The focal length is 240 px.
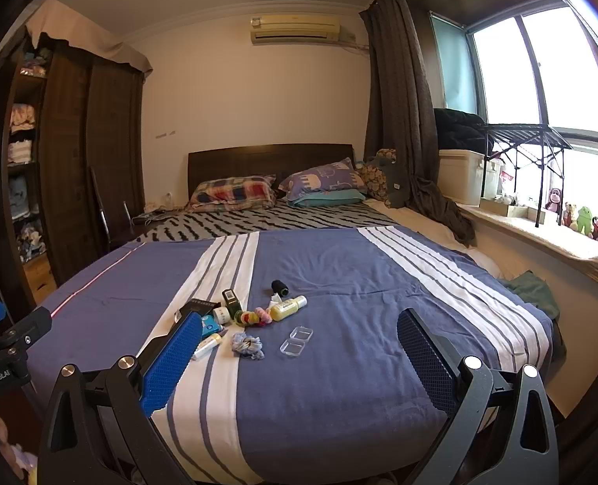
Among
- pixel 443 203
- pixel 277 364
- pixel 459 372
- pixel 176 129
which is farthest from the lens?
pixel 176 129

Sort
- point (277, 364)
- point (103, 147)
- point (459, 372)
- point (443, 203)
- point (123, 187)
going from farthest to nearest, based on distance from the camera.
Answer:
1. point (123, 187)
2. point (103, 147)
3. point (443, 203)
4. point (277, 364)
5. point (459, 372)

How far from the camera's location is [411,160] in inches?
55.28

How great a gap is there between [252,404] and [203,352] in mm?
138

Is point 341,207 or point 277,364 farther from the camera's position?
point 341,207

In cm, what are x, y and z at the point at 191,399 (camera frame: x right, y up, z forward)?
(-15.2, -22.2, 26.5)

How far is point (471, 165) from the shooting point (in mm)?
1034

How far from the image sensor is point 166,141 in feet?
6.169

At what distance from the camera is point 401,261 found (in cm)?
73.2

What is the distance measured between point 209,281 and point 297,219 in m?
0.784

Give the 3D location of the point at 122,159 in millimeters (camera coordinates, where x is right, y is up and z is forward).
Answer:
(-1556, 742, 1621)

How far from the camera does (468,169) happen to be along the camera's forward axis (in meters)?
1.046

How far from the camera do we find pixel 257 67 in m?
1.747

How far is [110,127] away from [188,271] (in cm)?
172.1

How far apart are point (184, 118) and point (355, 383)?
2.339 m

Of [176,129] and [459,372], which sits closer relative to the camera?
[459,372]

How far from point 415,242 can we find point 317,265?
455 millimetres

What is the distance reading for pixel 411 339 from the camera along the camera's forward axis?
93 millimetres

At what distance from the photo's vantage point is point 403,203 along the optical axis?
60.58 inches

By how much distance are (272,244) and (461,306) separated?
67.6cm

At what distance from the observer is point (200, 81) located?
1733mm

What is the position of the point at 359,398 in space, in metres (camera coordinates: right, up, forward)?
(0.084, -0.215, 0.275)

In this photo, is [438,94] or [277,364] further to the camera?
[438,94]
